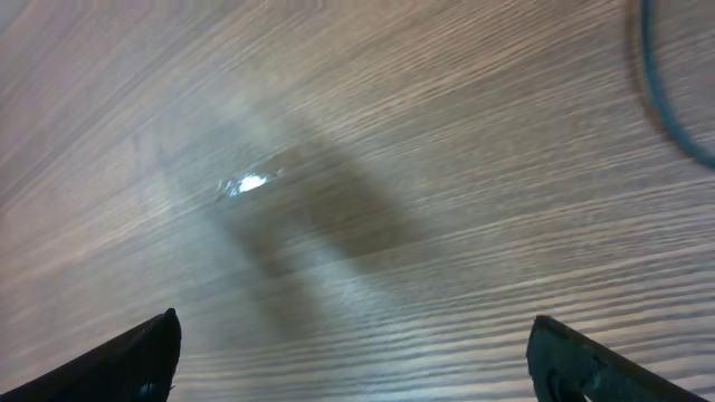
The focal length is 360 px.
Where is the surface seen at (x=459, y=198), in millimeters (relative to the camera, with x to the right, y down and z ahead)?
(62, -1, 212)

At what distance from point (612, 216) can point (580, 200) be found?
0.052 feet

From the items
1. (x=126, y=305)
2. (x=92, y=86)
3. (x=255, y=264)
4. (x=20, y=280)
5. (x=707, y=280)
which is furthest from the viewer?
(x=20, y=280)

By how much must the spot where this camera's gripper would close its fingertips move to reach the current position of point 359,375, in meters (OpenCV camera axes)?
(0.004, 0.079, 0.139)

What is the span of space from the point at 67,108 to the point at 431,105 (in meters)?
0.450

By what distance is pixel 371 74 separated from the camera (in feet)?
0.803

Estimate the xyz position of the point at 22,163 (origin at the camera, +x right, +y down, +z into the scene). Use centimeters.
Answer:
(-44.0, -4.9, 47.7)

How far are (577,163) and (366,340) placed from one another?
16.0 cm

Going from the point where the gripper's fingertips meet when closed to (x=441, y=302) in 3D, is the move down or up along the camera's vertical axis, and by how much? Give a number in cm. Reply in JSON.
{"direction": "down", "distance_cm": 2.5}

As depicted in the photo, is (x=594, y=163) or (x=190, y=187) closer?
(x=594, y=163)

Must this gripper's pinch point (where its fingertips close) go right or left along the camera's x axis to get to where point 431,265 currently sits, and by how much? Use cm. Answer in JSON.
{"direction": "right", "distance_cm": 4.7}

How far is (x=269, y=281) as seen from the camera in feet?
0.894

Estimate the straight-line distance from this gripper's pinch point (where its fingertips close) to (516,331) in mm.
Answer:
137

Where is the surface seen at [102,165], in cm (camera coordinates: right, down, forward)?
(-27.3, -3.8, 38.9)

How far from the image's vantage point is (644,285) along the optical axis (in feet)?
0.558

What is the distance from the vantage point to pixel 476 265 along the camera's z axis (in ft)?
0.675

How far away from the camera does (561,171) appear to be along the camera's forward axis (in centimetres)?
18.9

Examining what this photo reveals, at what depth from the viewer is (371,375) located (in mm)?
230

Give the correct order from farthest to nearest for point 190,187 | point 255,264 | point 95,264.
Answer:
point 95,264 → point 190,187 → point 255,264

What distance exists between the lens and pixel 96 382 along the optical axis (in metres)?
0.065

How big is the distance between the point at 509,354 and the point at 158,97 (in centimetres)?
36.8

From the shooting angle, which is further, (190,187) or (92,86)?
(92,86)

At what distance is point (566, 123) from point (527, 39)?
53 mm

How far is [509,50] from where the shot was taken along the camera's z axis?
20.5 cm

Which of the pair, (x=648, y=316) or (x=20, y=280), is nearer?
(x=648, y=316)

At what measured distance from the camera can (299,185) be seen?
0.266 m

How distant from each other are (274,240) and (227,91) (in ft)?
0.449
